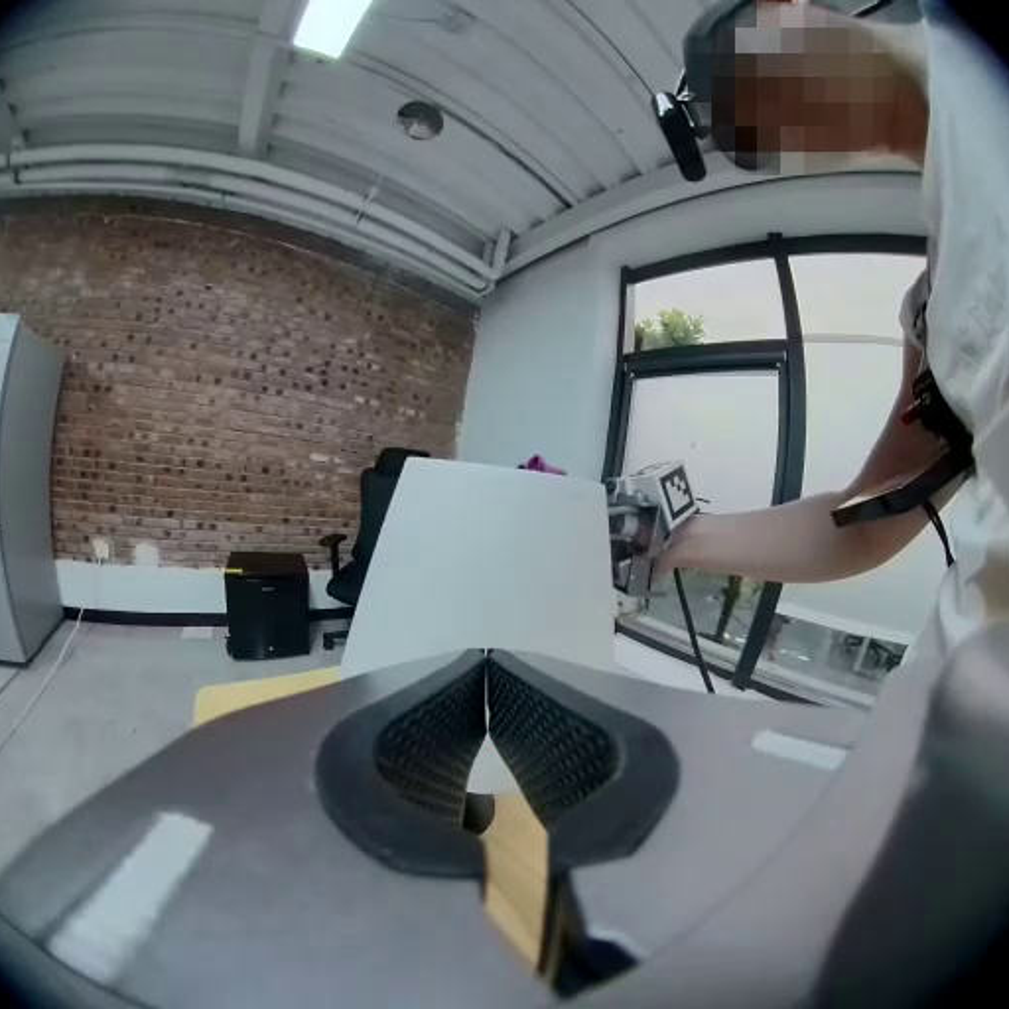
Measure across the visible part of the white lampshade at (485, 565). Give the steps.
Physical size ≈ 15.6 cm
Edges: (369, 568), (609, 563)
Size in the image = √((609 − 369)² + (568 − 563)²) = 240 px
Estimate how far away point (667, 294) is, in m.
1.353
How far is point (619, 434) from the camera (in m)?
1.538
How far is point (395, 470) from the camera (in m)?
1.697
